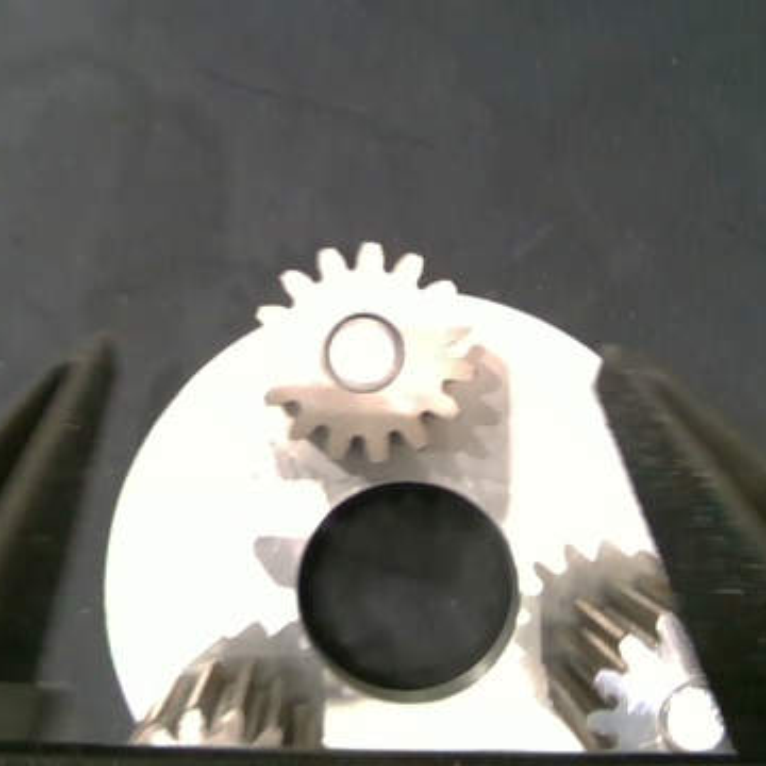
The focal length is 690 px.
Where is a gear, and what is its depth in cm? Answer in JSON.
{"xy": [362, 339], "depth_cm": 14.8}
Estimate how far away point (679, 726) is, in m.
0.13
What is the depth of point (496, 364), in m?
0.15
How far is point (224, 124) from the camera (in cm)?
16.9
